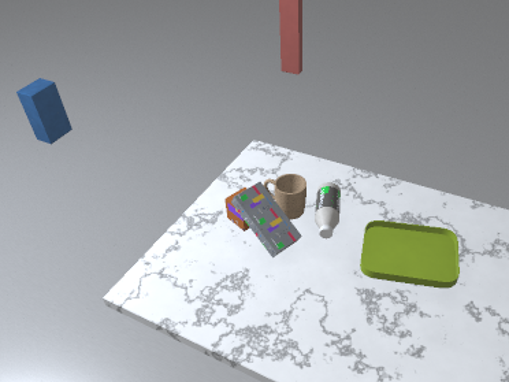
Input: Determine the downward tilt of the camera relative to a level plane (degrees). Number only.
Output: 40
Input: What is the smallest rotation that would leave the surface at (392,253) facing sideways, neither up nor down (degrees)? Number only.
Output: 90
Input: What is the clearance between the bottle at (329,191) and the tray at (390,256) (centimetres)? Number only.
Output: 6.0
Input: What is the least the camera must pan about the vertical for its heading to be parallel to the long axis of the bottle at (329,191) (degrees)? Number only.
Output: 12
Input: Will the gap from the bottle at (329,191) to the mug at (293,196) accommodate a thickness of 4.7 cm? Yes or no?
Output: No.
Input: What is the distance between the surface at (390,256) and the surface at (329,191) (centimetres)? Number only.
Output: 21.3
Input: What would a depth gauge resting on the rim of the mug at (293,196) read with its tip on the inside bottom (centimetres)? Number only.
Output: 8.2
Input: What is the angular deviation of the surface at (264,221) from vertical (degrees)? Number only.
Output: 60
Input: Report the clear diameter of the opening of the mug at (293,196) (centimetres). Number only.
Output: 6.7
